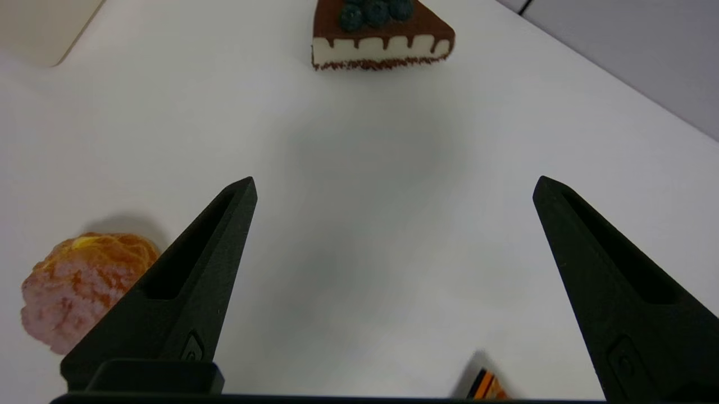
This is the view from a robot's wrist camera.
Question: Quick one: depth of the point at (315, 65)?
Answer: 10.1 inches

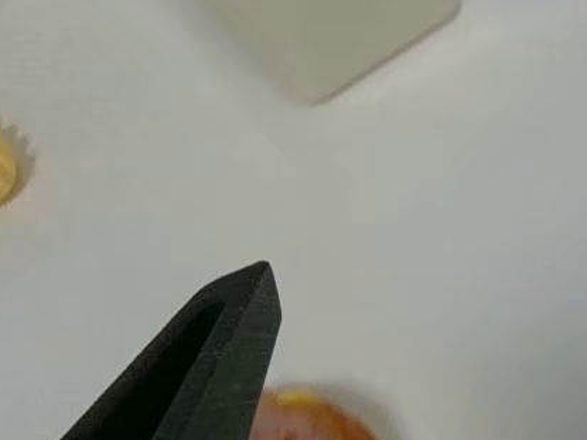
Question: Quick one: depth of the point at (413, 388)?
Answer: 13.7 inches

